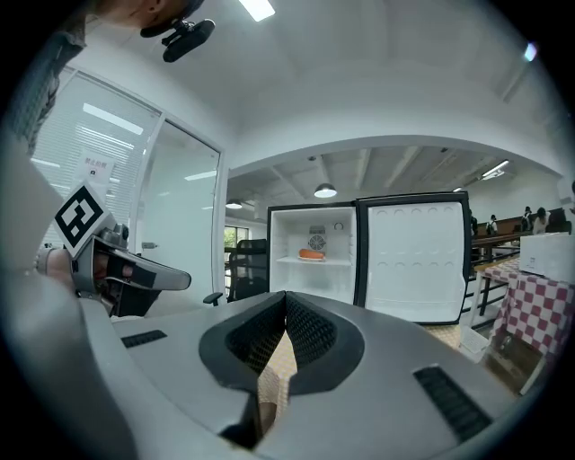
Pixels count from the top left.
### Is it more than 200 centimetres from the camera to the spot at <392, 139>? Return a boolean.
false

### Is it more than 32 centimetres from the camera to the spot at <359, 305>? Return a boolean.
true

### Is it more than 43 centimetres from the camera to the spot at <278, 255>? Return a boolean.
true

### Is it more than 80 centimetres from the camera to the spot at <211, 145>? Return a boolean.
true

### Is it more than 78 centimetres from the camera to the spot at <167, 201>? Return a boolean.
true

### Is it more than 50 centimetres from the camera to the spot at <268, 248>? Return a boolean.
true

